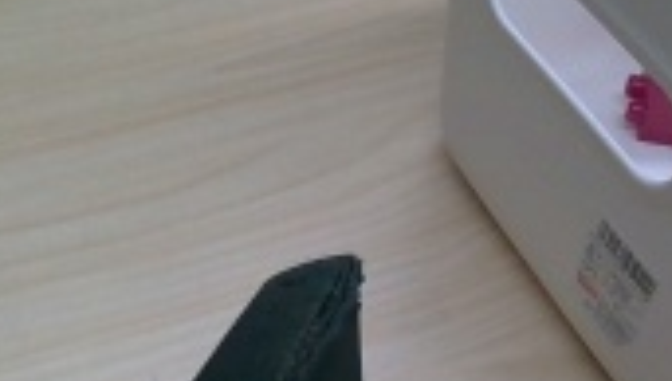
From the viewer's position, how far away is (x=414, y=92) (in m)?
0.349

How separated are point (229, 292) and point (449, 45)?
106 mm

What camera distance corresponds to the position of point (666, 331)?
0.211 metres

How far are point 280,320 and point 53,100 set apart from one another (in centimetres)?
27.4

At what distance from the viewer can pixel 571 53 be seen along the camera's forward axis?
1.113ft

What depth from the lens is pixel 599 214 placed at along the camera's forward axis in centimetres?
22.1

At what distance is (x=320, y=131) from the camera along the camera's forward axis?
33.3 cm

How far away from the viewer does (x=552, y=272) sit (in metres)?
0.259

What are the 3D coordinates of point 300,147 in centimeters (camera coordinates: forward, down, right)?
(32.7, -1.5, -1.2)

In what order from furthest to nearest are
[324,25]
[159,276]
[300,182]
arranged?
[324,25], [300,182], [159,276]

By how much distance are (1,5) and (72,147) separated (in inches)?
3.47

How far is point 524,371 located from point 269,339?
7.56 inches

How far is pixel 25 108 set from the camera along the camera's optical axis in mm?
339

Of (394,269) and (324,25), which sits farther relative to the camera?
(324,25)

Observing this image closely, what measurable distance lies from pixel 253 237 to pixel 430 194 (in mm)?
65

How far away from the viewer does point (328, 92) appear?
348 millimetres

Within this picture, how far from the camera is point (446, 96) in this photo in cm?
29.3

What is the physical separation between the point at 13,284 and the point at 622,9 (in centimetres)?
20.3

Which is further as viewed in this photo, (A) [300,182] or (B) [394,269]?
(A) [300,182]

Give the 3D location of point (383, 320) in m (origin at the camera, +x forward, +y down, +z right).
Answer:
(0.275, 0.042, 0.016)

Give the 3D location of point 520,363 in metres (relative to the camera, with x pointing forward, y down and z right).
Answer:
(0.263, 0.055, 0.059)

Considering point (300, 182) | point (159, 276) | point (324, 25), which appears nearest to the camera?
point (159, 276)
